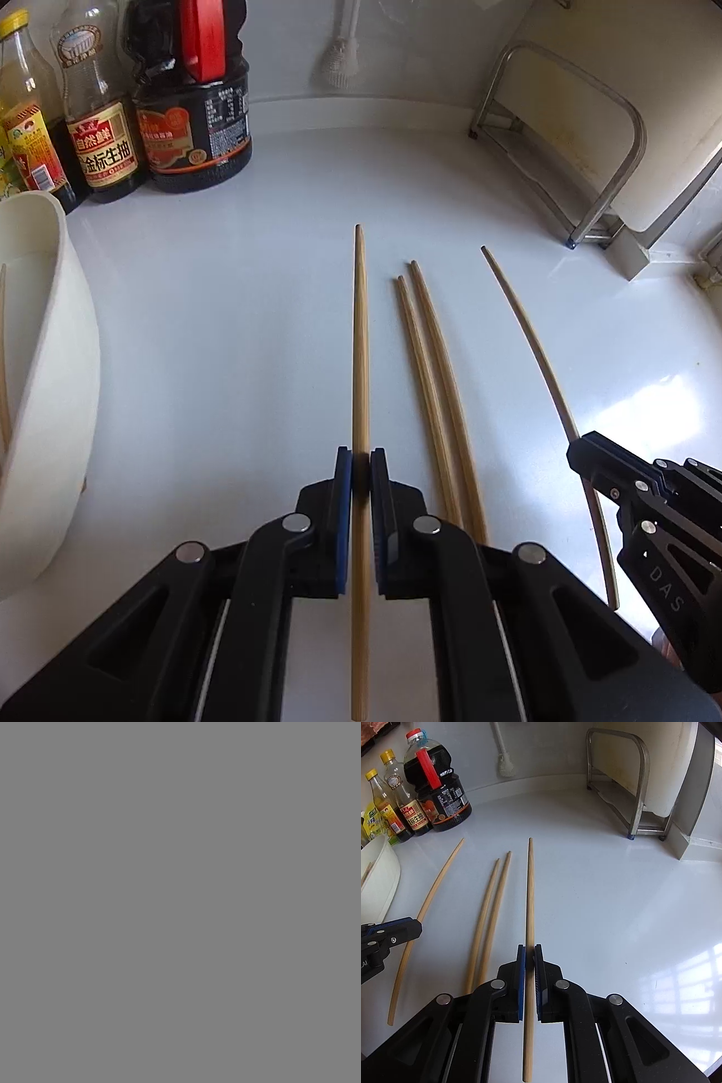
Q: Is the camera closer to the metal rack located at [636, 785] than to the white oval tray located at [388, 878]?
A: yep
Q: Please estimate how far the white oval tray located at [388, 878] lies from the surface at [569, 923]. I need it in cm. Round it. Leave out the unit.
A: 29
Q: How big is the depth gap between the surface at [419, 818] and the surface at [569, 923] (cm)? Round it. Leave out the unit.
A: 11
Q: camera to the surface at [500, 913] distance pls
I need it in cm. Round it. Leave out the unit.
A: 19
